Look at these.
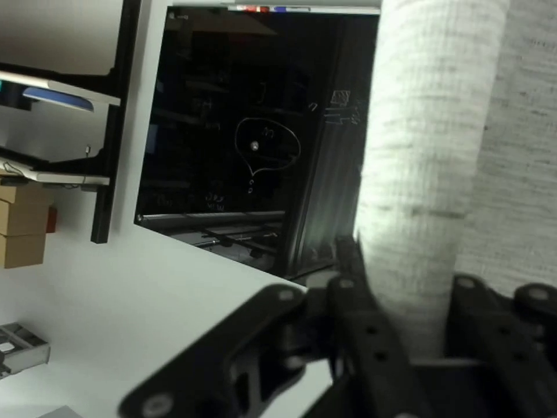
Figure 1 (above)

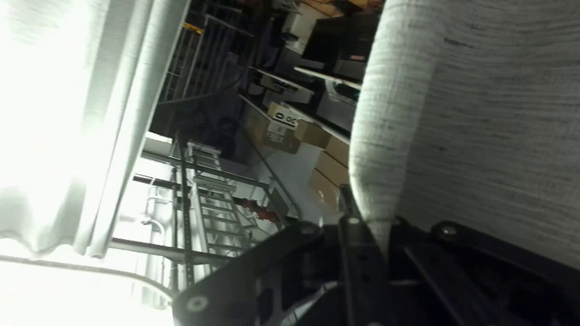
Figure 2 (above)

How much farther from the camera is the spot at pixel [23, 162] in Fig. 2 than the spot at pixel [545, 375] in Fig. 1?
0.94 metres
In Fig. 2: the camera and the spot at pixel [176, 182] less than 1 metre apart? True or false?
False
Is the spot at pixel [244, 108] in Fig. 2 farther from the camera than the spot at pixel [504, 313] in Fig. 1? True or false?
True
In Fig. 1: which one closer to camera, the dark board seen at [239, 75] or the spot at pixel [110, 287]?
The dark board seen at [239, 75]
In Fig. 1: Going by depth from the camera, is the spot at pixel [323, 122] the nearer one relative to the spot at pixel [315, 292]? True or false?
False
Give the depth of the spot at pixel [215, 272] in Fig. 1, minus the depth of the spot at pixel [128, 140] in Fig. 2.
0.57 metres
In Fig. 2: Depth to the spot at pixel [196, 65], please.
About 4.07 metres
